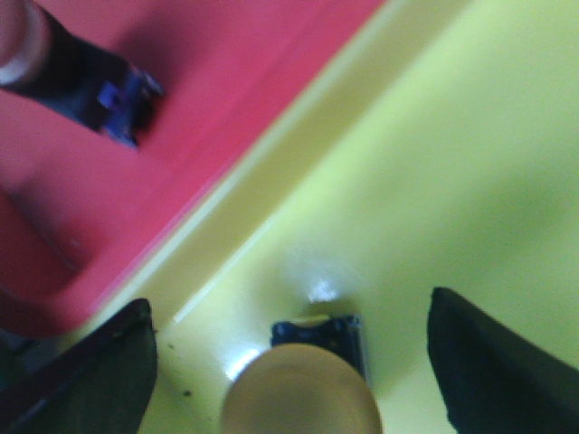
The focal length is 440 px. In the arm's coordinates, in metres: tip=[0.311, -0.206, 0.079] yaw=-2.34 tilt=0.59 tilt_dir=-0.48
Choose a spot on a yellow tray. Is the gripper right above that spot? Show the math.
Yellow tray: at (421, 169)
Going straight down, the gripper lands at: (312, 323)
Gap right in the picture ≈ 0.040 m
Gap up in the picture ≈ 0.057 m
Picture right, in the arm's axes = (cos(yaw), sin(yaw)) = (cos(-2.34), sin(-2.34)) = (-0.696, -0.718)
Picture up, in the arm's axes = (-sin(yaw), cos(yaw)) = (0.718, -0.696)
Move = gap right · picture right + gap up · picture up = 0.040 · (-0.696, -0.718) + 0.057 · (0.718, -0.696) = (0.013, -0.068) m
Goal = tip + move = (0.311, -0.206) + (0.013, -0.068) = (0.324, -0.274) m
Distance to move = √(0.013² + (-0.068)²) = 0.069 m
Lined up (within 0.02 m)? 0.069 ≥ 0.02, so no
